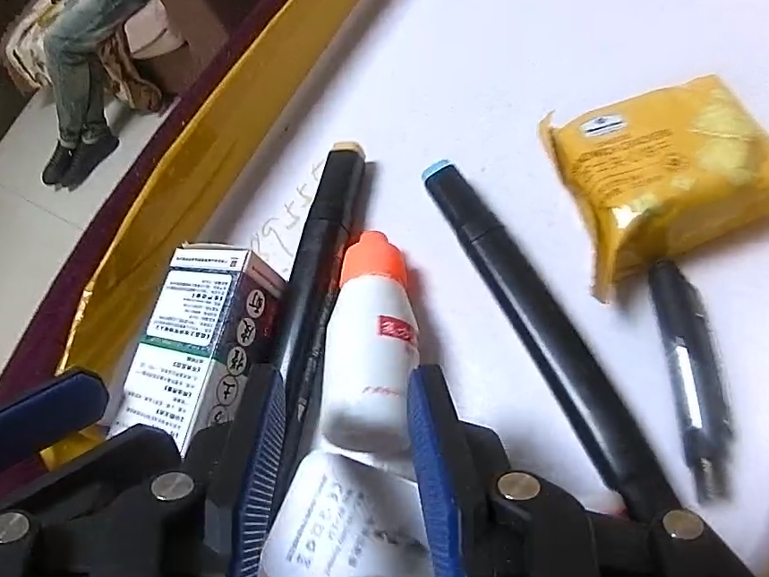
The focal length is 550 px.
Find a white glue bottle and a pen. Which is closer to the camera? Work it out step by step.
White glue bottle: at (375, 346), depth: about 14.2 cm
Pen: at (688, 364), depth: about 11.9 cm
Comparison: 11.9 < 14.2
Closer to the camera: pen
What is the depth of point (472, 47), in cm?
21.7
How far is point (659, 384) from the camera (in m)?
0.13
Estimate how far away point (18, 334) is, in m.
1.52
